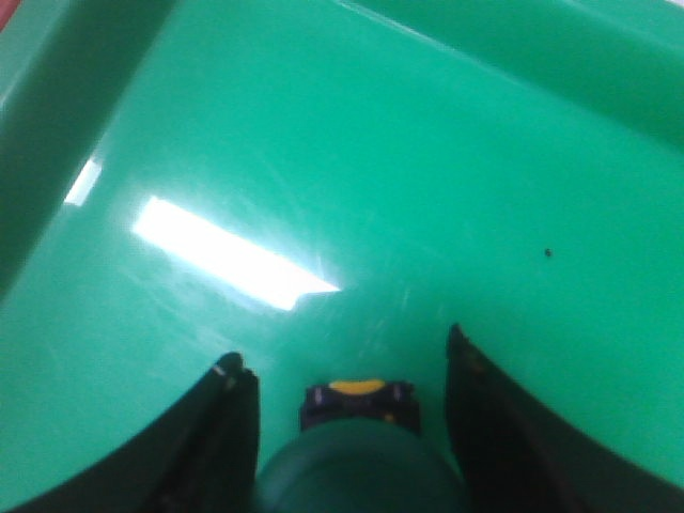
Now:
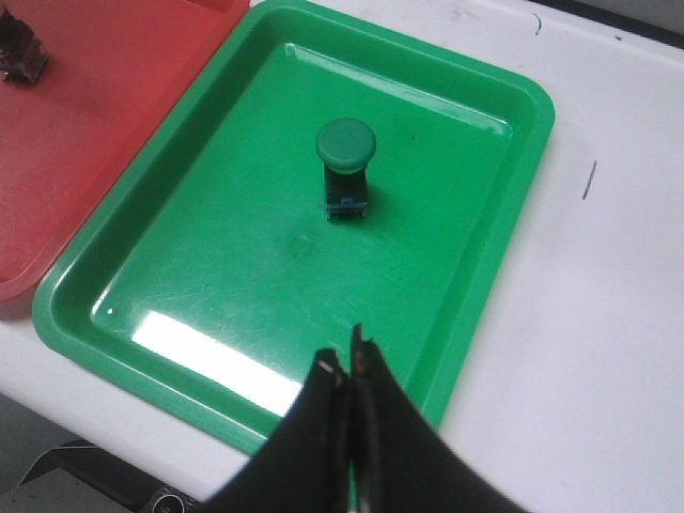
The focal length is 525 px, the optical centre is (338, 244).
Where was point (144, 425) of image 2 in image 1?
out of view
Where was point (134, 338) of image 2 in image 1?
out of view
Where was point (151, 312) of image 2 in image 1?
out of view
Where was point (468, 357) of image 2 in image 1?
out of view
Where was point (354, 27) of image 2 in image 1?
out of view
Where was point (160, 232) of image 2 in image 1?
out of view
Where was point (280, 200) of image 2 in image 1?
hidden
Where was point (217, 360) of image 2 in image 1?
out of view
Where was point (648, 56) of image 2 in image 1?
out of view
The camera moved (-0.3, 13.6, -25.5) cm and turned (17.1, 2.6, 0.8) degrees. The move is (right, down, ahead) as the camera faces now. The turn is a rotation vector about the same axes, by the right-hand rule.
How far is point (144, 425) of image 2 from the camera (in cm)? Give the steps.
Match in image 1: out of view, so can't triangulate
Depth ~ 32.4 cm
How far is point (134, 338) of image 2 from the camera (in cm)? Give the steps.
Match in image 1: out of view, so can't triangulate
Depth ~ 34.7 cm
